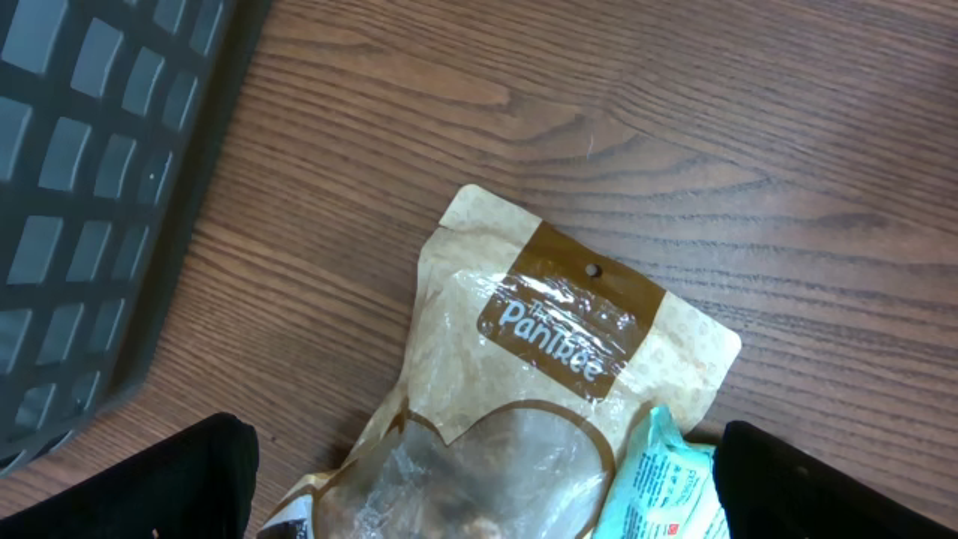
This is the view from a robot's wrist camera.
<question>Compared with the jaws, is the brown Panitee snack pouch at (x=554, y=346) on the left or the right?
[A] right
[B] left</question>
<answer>[A]</answer>
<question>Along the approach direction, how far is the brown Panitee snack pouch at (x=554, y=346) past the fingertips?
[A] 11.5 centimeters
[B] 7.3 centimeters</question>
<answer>[A]</answer>
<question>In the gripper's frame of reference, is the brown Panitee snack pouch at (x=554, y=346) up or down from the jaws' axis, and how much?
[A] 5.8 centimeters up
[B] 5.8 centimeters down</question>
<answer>[B]</answer>
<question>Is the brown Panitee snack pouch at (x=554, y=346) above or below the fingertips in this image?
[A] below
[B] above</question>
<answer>[B]</answer>
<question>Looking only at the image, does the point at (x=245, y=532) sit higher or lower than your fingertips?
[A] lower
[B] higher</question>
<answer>[A]</answer>
